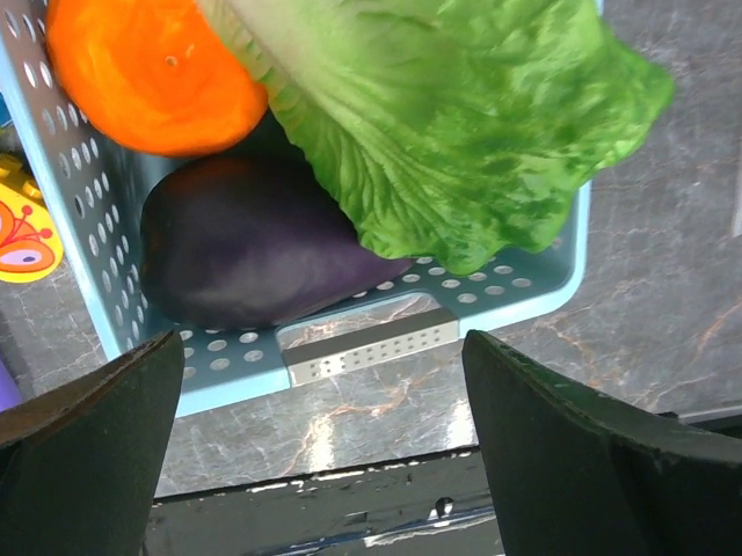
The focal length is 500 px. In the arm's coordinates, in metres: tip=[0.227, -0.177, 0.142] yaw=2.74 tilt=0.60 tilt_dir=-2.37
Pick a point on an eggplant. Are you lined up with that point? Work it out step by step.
Eggplant: pixel (257, 257)
Where the gripper would land if lowered vertically: (285, 277)
Gap right in the picture: about -0.011 m
Gap up in the picture: about 0.010 m
Picture right, in the arm's axes = (cos(yaw), sin(yaw)) = (cos(2.74), sin(2.74)) = (-0.920, 0.391)
Picture up, in the arm's axes = (-sin(yaw), cos(yaw)) = (-0.391, -0.920)
Move = gap right * picture right + gap up * picture up = -0.011 * (-0.920, 0.391) + 0.010 * (-0.391, -0.920) = (0.006, -0.014) m
New position = tip + move = (0.227, -0.177) + (0.006, -0.014) = (0.233, -0.191) m
Length of the move = sqrt(0.006^2 + (-0.014)^2) = 0.015 m
Lined up (within 0.02 m)? 0.015 < 0.02, so yes
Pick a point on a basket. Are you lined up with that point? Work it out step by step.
Basket: pixel (97, 178)
Where the gripper would land if lowered vertically: (285, 277)
Gap right in the picture: about -0.071 m
Gap up in the picture: about 0.038 m
Picture right, in the arm's axes = (cos(yaw), sin(yaw)) = (cos(2.74), sin(2.74)) = (-0.920, 0.391)
Picture up, in the arm's axes = (-sin(yaw), cos(yaw)) = (-0.391, -0.920)
Move = gap right * picture right + gap up * picture up = -0.071 * (-0.920, 0.391) + 0.038 * (-0.391, -0.920) = (0.050, -0.063) m
New position = tip + move = (0.227, -0.177) + (0.050, -0.063) = (0.277, -0.240) m
Length of the move = sqrt(0.050^2 + (-0.063)^2) = 0.080 m
Lined up (within 0.02 m)? 0.080 >= 0.02, so no
